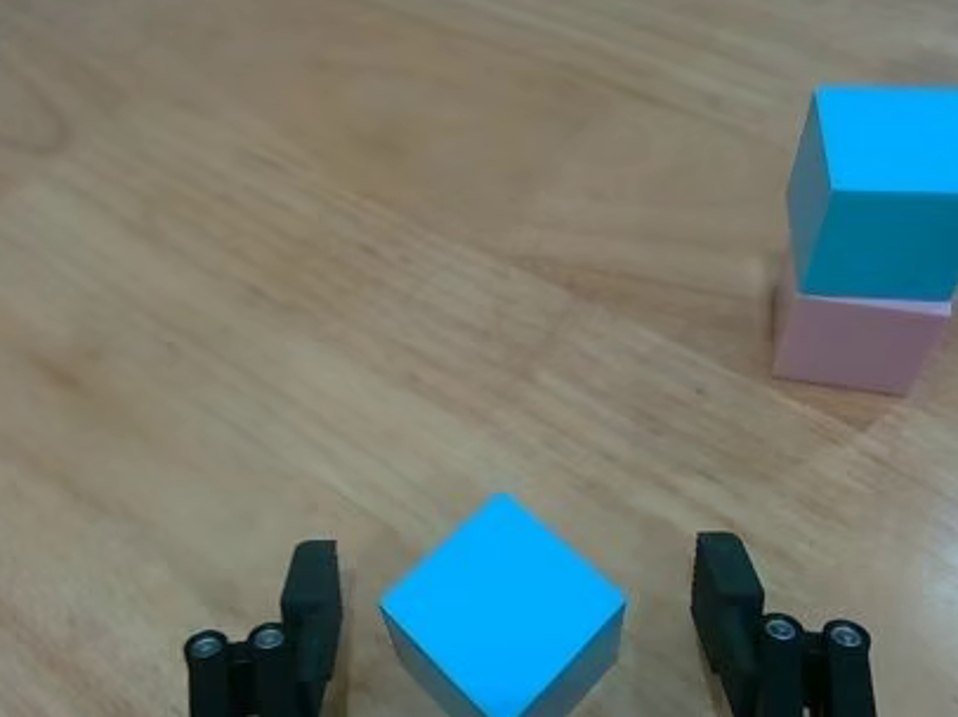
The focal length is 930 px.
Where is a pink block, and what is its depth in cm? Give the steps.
Pixel: (838, 340)
Opposite edges: (775, 316), (928, 356)
Size in pixels = √((928 − 775)² + (356 − 316)²) = 158 px
True size ≈ 3.2 cm
Distance = focal length × true size ÷ size in pixels = 930 × 3.2 ÷ 158 = 18.8 cm
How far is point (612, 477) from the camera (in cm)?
20.1
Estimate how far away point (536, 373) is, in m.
0.220
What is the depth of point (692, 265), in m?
0.237
